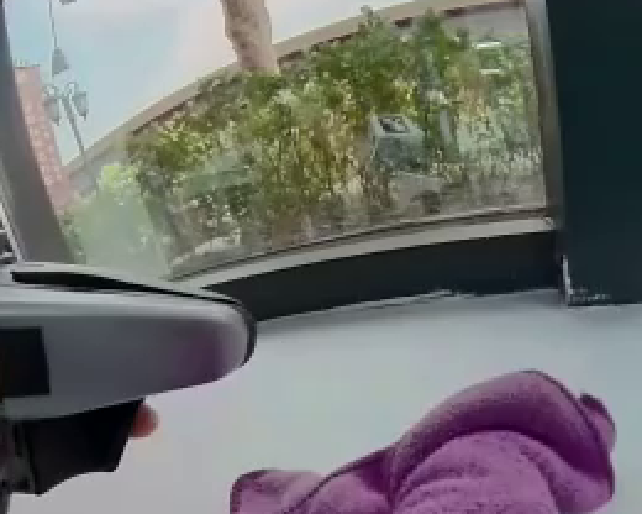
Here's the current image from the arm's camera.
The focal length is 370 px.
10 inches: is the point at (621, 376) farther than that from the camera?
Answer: no
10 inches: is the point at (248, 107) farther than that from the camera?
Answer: yes
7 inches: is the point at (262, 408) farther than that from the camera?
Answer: yes
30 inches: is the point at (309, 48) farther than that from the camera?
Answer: no
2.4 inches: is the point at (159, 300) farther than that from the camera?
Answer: yes
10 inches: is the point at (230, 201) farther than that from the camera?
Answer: yes
